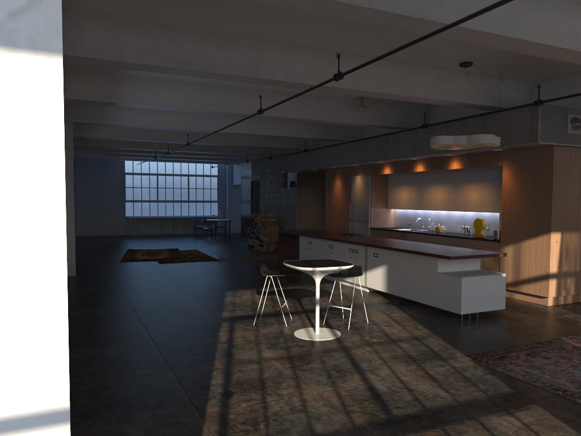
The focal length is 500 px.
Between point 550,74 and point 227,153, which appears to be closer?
point 550,74

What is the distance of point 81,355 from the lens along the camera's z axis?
568cm

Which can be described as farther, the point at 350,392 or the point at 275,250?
the point at 275,250

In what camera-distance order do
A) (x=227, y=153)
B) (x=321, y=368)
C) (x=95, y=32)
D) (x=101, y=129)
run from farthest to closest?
1. (x=227, y=153)
2. (x=101, y=129)
3. (x=95, y=32)
4. (x=321, y=368)

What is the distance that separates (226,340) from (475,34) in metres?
4.52

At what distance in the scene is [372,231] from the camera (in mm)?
13295

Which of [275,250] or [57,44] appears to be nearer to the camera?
[57,44]

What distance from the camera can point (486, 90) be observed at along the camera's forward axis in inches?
350

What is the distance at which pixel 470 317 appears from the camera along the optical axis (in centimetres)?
753

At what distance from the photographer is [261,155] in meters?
19.3

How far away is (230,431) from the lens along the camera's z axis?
385cm

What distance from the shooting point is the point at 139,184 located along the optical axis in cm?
2448

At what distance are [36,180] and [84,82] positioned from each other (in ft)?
29.3

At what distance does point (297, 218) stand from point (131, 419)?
1258cm

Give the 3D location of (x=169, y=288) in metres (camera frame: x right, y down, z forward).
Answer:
(-2.81, 1.18, 9.94)

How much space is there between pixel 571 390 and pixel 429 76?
5.44 meters

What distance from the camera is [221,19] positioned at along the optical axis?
612 cm

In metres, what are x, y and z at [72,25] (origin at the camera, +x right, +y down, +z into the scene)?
(-2.84, -2.41, 5.95)

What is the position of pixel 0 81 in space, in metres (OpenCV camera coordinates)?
(-0.49, -0.23, 0.80)

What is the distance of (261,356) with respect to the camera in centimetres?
571

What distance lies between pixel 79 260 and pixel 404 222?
30.0ft

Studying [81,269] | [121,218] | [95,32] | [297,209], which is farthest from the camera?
[121,218]

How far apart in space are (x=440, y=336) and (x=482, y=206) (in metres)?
4.74
